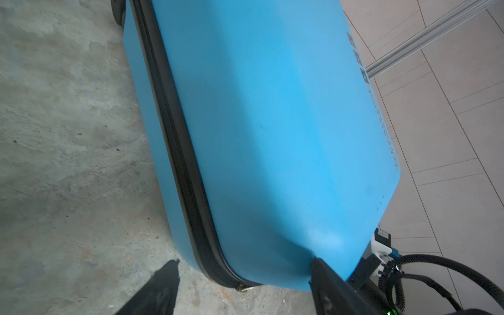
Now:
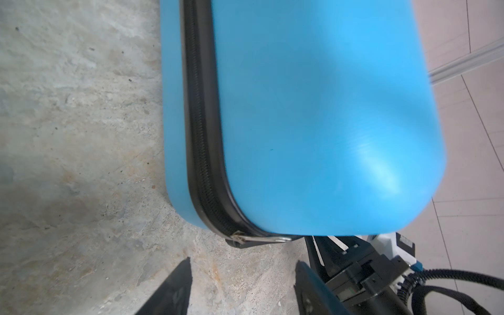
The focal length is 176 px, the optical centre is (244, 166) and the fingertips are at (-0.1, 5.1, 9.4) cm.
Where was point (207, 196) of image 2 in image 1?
[204, 252]
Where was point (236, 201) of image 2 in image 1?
[228, 263]
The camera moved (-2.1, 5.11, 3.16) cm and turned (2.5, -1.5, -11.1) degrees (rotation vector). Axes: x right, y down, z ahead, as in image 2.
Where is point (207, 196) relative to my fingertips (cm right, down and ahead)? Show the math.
Same point in image 1: (204, 252)
Lens distortion: small, but non-square pixels can throw off triangulation
Depth by eye ≈ 11.3 cm
Right of the camera = (x - centre x) × depth / focal length = (207 - 244) × 11.3 / 176 = -2.4 cm
Down from the camera = (y - centre y) × depth / focal length = (196 - 166) × 11.3 / 176 = 1.9 cm
Offset = (right, down, depth) - fingertips = (-2.4, 1.9, 11.3) - (-0.1, 5.1, 9.4) = (-2.3, -3.2, 1.9) cm
Is that point where the fingertips would close? no
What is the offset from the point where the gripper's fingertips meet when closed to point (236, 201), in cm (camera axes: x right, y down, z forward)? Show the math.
Same point in image 1: (228, 263)
Lens distortion: small, but non-square pixels can throw off triangulation
Depth by eye ≈ 10.9 cm
Right of the camera ≈ -0.5 cm
Down from the camera ≈ 2.0 cm
Offset = (right, down, depth) - fingertips = (-0.5, 2.0, 10.9) - (-0.1, 5.1, 9.4) = (-0.4, -3.1, 1.5) cm
Is that point where the fingertips would close? no
